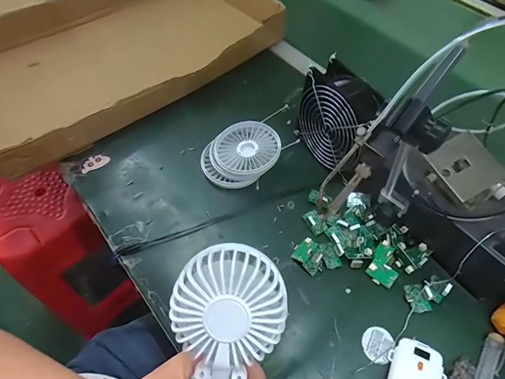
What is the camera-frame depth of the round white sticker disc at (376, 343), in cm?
34.6
